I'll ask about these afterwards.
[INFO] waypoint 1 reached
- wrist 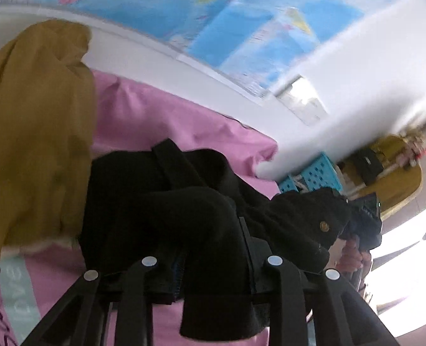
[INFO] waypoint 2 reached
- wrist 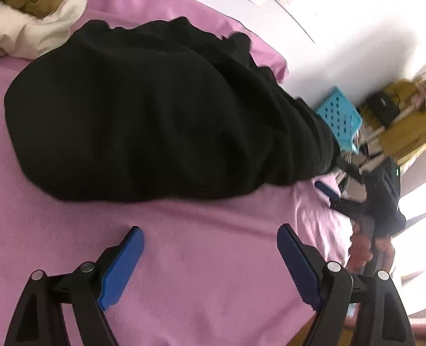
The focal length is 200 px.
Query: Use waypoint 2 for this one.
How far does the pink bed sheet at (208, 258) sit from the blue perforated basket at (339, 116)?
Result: ~87.1 centimeters
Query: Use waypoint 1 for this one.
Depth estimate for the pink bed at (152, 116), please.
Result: ~34.4 centimeters
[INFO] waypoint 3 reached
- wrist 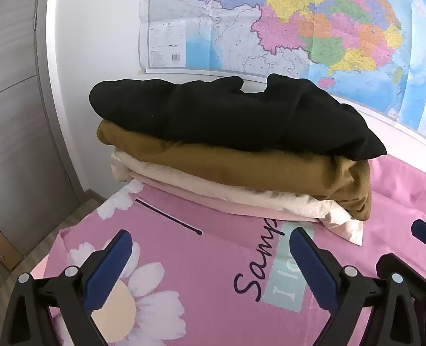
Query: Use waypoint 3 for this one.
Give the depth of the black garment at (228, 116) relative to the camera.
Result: ~20.6 centimeters
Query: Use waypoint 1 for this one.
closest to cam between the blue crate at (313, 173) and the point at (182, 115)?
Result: the point at (182, 115)
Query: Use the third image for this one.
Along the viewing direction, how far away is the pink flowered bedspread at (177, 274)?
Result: ~19.7 centimeters
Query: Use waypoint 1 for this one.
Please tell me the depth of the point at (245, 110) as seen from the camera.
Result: ~44.8 centimeters
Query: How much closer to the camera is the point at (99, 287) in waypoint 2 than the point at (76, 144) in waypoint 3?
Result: 96.2 centimeters
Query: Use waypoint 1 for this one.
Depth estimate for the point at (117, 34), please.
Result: ~19.8 centimeters
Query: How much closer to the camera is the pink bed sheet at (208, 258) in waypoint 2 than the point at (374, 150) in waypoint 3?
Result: 3.7 centimeters
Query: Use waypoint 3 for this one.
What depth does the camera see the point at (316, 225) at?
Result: ~25.5 centimeters
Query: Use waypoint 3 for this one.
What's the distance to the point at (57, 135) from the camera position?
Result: ~86.5 centimeters
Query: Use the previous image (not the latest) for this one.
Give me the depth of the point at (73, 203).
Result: ~10.3 centimeters
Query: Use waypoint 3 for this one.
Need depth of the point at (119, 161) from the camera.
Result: ~33.3 centimeters
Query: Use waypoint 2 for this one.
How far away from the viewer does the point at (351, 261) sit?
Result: ~23.6 centimeters
